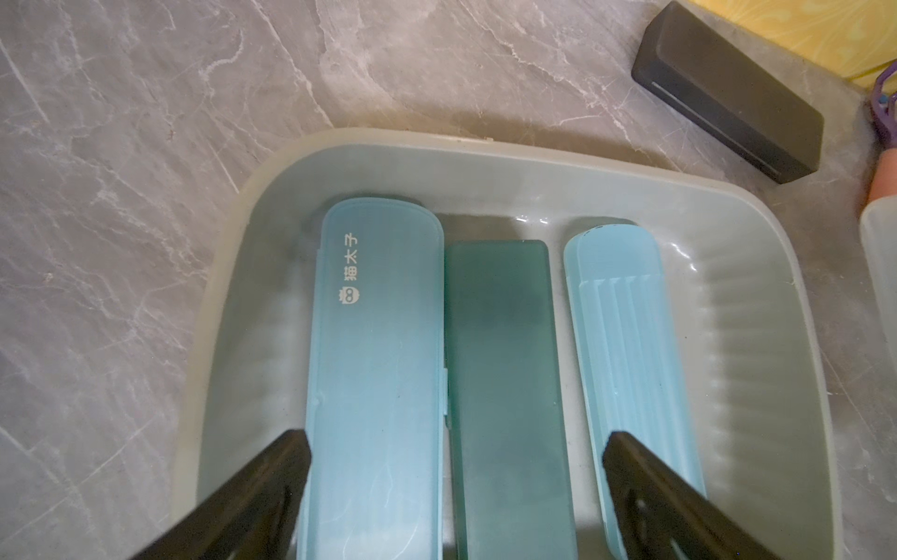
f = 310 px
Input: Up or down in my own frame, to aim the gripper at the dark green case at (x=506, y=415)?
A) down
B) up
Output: A)
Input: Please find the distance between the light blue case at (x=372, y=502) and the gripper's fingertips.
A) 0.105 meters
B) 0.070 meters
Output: A)
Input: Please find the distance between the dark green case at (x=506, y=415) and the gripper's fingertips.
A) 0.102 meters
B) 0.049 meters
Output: A)
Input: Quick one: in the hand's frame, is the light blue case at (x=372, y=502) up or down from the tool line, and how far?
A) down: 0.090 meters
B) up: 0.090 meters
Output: A)
